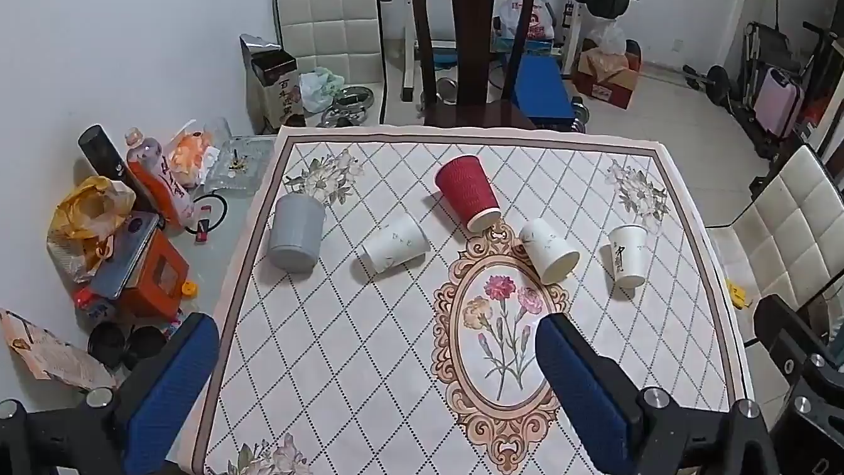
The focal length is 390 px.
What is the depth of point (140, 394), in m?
0.071
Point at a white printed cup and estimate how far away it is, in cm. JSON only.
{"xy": [628, 253], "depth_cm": 51.0}
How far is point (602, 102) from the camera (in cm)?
200.5
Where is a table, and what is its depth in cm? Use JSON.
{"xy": [372, 404], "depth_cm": 46.3}
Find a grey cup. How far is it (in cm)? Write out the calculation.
Pixel: (296, 231)
Opposite edges: (289, 273), (303, 193)
Size in the image = √((303 - 289)² + (273 - 193)²) = 81 px
Actual size ≈ 12.8 cm
Depth = focal length · actual size / size in the image = 390 · 12.8 / 81 = 61.6 cm
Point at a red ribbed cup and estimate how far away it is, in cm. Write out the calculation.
Pixel: (466, 185)
Opposite edges: (451, 159), (486, 229)
Size in the image = √((486 - 451)² + (229 - 159)²) = 78 px
Actual size ≈ 12.8 cm
Depth = focal length · actual size / size in the image = 390 · 12.8 / 78 = 64.0 cm
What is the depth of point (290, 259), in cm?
57.3
